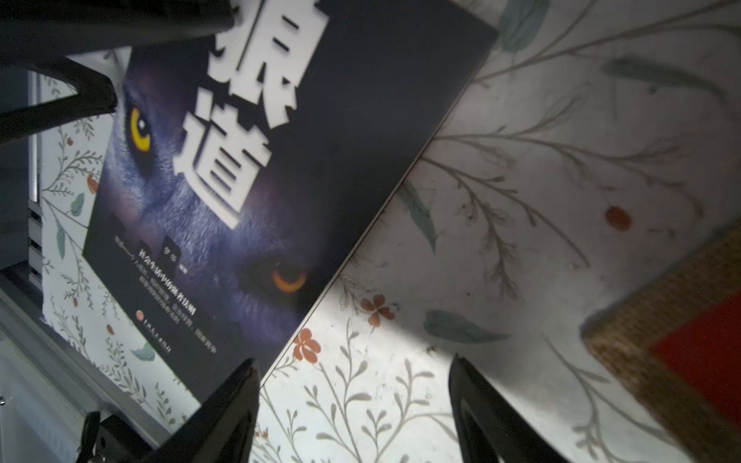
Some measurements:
The distance from the camera to the dark book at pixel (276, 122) comes out to 0.110 metres.
The left/right displacement of the dark book relative to the tool tip is 0.036 metres left.
